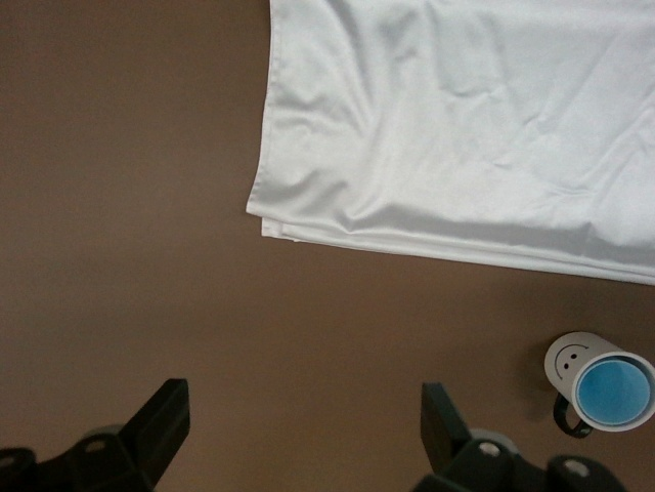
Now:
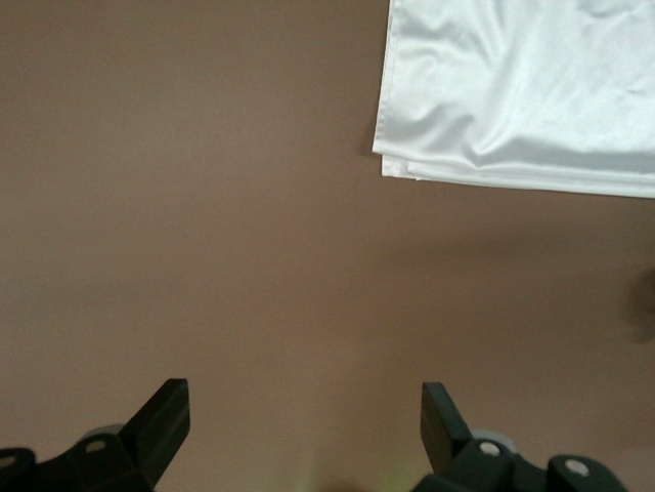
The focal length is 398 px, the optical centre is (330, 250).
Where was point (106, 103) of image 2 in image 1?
[10, 157]
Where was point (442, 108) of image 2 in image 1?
[317, 174]
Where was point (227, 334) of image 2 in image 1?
[113, 387]
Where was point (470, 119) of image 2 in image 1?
[343, 185]
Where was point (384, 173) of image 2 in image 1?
[263, 234]
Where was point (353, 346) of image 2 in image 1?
[236, 408]
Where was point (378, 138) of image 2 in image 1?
[252, 200]
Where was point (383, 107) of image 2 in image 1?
[261, 171]
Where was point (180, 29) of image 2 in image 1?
[80, 94]
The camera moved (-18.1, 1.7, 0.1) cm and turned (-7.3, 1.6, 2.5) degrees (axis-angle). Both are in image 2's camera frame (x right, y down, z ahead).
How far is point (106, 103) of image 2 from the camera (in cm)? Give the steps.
In image 1: (10, 157)
Lens distortion: small
Corrected for the turn = (10, 157) rotated by (7.3, -1.6, -2.5) degrees = (-26, 114)
Parallax in x = -26 - 106 = -132 px
Pixels from centre = -26 - 330 = -356 px
Depth = (focal length * move right - pixels from centre * move ahead) / parallax = (398 * (-18.1) - (-356) * 0.1) / (-132) = (-7203.8 - (-35.6)) / (-132) = -7168.2 / (-132) = 54.3 cm
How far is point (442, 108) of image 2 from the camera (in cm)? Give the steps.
In image 1: (317, 174)
Lens distortion: small
Corrected for the turn = (317, 174) rotated by (7.3, -1.6, -2.5) degrees = (301, 121)
Parallax in x = 301 - 442 = -141 px
Pixels from centre = 301 - 330 = -29 px
Depth = (focal length * move right - pixels from centre * move ahead) / parallax = (398 * (-18.1) - (-29) * 0.1) / (-141) = (-7203.8 - (-2.9)) / (-141) = -7200.9 / (-141) = 51.1 cm
